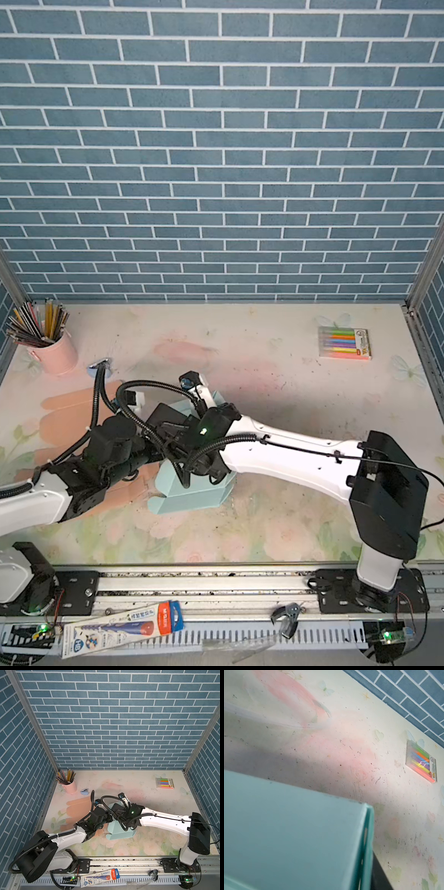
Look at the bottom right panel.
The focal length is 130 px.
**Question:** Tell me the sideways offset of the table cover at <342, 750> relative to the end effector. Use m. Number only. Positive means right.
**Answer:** -0.015

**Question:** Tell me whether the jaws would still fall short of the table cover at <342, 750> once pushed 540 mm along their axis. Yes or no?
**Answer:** no

